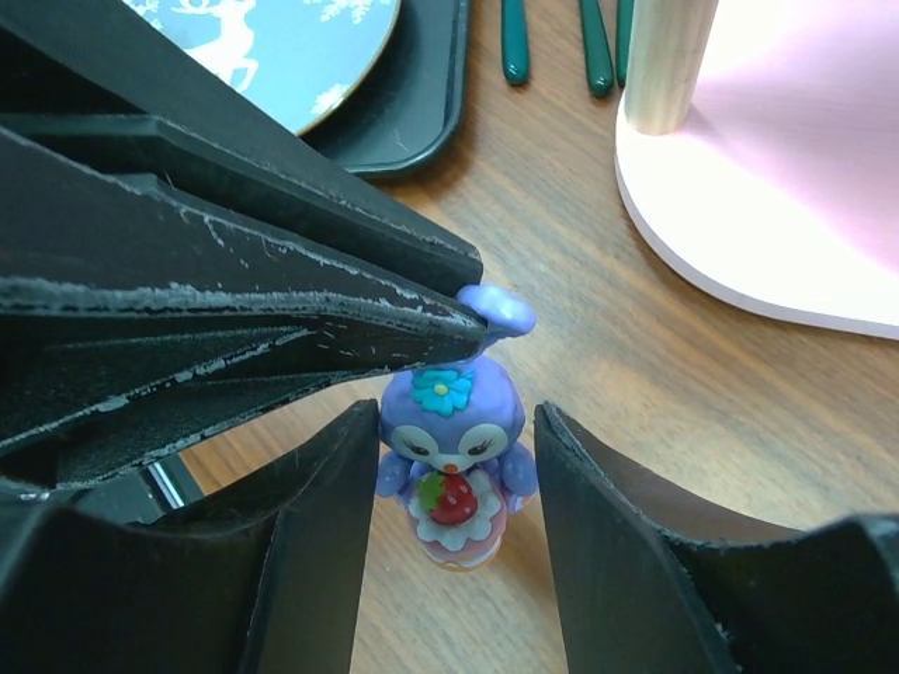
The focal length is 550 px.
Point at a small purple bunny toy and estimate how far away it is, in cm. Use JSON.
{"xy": [460, 471], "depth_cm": 13.8}
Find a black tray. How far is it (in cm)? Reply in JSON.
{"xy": [401, 118], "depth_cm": 32.3}
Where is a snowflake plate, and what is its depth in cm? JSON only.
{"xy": [295, 56], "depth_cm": 34.5}
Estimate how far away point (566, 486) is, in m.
0.106
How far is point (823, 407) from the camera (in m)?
0.235
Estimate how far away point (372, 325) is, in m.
0.085
